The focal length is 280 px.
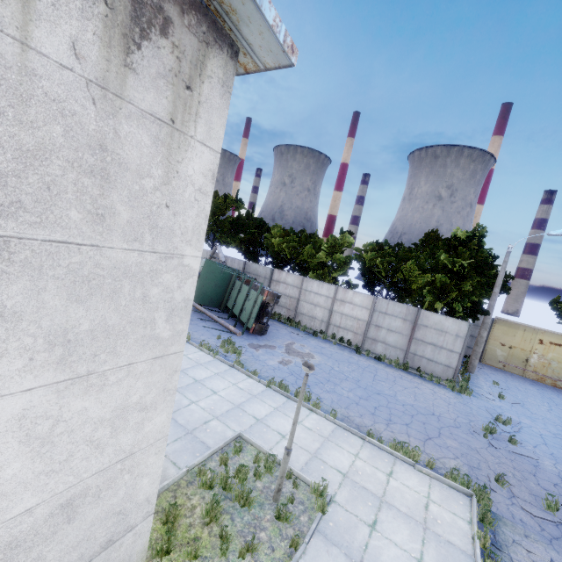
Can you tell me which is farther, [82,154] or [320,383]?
[320,383]

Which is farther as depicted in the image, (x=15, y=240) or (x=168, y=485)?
(x=168, y=485)

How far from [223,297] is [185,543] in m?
16.7

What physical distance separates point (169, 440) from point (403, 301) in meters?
21.4

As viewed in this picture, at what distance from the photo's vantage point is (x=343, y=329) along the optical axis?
19938 mm

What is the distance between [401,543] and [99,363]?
7313mm

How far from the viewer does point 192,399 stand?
955 cm

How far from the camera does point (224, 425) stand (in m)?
8.59

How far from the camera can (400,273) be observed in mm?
21156

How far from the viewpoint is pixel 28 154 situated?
2.16m

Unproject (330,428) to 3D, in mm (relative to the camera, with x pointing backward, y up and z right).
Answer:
(-9602, -5056, 1695)

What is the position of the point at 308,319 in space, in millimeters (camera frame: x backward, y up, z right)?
(-21375, -2906, 2104)

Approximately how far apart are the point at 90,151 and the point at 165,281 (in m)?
1.54

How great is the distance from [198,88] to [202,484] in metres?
7.50

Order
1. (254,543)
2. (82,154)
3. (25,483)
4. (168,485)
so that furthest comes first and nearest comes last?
(168,485) > (254,543) > (25,483) > (82,154)

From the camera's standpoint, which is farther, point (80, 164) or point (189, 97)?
point (189, 97)

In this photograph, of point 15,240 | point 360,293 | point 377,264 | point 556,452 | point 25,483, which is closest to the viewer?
point 15,240

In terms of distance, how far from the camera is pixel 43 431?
108 inches

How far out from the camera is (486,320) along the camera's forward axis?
19.0m

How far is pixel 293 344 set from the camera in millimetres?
17156

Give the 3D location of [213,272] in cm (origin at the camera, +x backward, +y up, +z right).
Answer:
(-2052, 61, -490)

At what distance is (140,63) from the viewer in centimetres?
263

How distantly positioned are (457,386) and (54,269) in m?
19.4
